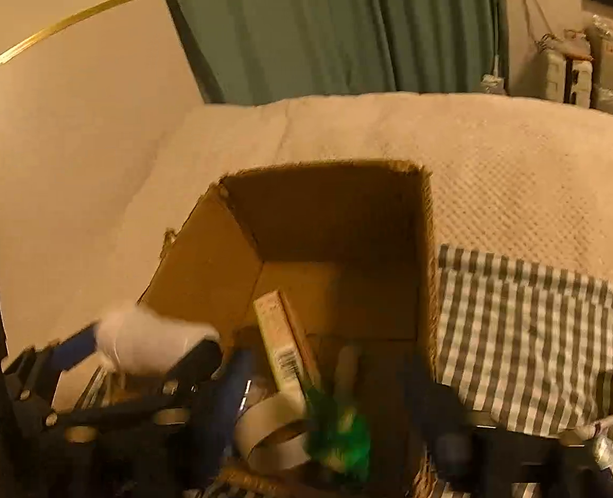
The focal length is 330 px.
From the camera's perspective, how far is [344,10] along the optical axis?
156.5cm

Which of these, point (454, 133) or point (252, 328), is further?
point (454, 133)

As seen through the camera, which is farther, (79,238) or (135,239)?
(79,238)

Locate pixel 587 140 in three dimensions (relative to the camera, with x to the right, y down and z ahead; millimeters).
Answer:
(415, -173, 337)

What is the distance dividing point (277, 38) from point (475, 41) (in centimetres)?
132.9

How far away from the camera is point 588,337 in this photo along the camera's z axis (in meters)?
0.236

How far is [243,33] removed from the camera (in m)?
1.022

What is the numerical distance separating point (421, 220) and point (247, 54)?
1136 millimetres

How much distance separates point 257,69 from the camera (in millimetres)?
1137

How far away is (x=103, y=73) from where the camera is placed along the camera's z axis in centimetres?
61.7

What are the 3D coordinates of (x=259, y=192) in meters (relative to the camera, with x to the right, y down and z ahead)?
(-0.050, -0.060, 0.342)

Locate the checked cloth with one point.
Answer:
[540,316]

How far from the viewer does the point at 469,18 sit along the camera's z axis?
1.491 metres

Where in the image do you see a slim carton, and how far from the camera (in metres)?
[283, 343], 0.267 metres

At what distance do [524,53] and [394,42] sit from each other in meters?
0.880

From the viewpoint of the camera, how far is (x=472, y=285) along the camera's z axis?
329mm

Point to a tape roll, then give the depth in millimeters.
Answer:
(270, 431), 205 millimeters

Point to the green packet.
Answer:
(339,435)

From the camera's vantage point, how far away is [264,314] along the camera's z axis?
11.57 inches

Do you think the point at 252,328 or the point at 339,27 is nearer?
the point at 252,328

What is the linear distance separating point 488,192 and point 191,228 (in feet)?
1.156
